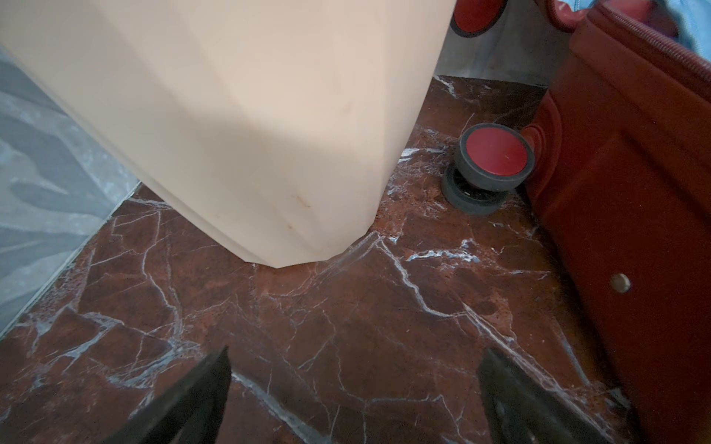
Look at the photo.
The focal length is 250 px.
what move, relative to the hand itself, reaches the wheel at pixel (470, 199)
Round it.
Right: 10 cm, then up: 1 cm, then forward: 13 cm

